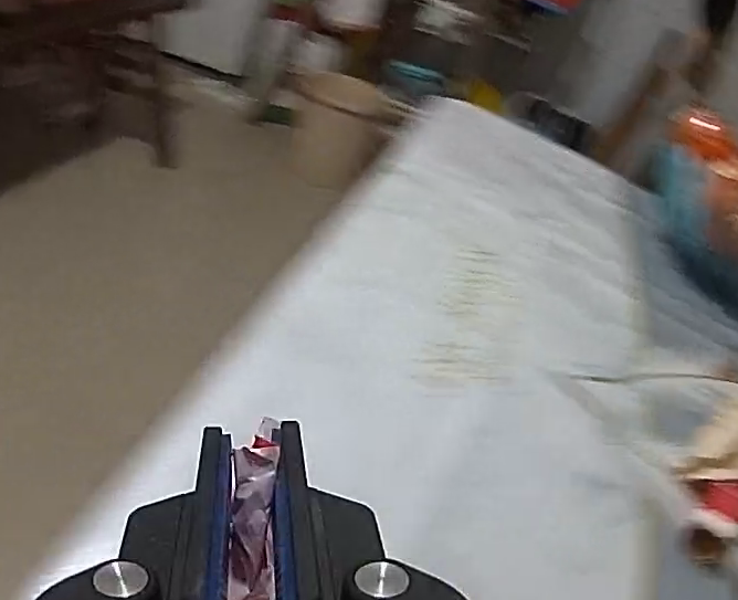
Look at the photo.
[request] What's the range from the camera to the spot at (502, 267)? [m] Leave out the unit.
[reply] 0.512
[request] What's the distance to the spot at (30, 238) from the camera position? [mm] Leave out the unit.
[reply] 1395
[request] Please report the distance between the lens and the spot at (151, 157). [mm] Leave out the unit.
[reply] 1838
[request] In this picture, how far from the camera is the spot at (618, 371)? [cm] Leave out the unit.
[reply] 45.6
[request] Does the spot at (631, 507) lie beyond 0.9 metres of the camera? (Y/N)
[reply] N
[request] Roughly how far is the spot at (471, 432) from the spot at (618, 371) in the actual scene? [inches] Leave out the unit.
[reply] 6.2
